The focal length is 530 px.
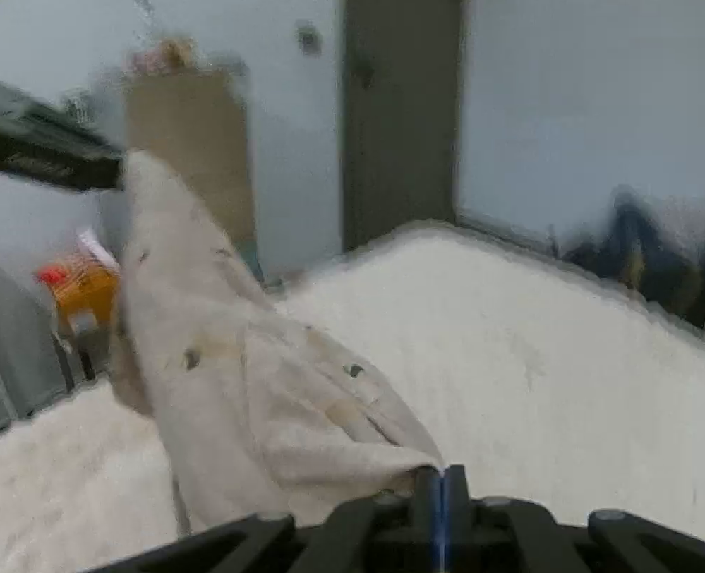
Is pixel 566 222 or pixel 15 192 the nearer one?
pixel 15 192

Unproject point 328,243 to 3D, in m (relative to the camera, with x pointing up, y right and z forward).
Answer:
(0.215, -0.121, 2.603)

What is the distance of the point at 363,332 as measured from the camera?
118.4 cm

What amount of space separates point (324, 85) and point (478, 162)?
1019 millimetres

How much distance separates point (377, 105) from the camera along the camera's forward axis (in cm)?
248.6

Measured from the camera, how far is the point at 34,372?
1.70 metres

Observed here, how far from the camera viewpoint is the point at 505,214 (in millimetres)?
2732

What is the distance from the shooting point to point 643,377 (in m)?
0.97

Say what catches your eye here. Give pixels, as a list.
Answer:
- garment [257, 384]

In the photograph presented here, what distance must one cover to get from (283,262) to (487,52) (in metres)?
1.50

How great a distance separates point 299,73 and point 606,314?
1.63 meters

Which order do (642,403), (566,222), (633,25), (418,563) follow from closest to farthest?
(418,563) → (642,403) → (633,25) → (566,222)

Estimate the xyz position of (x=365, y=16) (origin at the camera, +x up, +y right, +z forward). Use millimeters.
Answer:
(1263, 16, 2233)

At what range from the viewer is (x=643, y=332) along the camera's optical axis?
107.8 cm

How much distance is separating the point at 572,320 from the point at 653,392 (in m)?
0.27

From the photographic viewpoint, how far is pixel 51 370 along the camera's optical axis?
174.5 centimetres

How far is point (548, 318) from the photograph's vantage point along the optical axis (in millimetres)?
1162

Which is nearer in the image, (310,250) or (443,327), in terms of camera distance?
(443,327)
